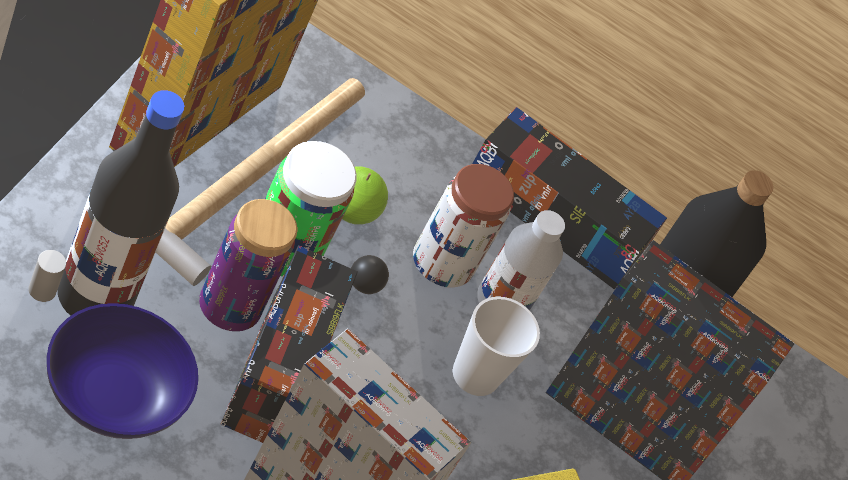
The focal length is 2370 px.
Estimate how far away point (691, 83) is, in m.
2.865
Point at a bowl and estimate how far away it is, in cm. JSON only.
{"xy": [121, 371], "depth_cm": 224.6}
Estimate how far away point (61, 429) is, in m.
2.194
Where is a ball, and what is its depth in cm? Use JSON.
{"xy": [370, 274], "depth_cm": 236.8}
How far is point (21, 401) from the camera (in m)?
2.197
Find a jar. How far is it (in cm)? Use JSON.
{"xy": [463, 225], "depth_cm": 234.9}
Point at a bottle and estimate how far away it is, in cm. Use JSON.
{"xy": [525, 261], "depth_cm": 235.7}
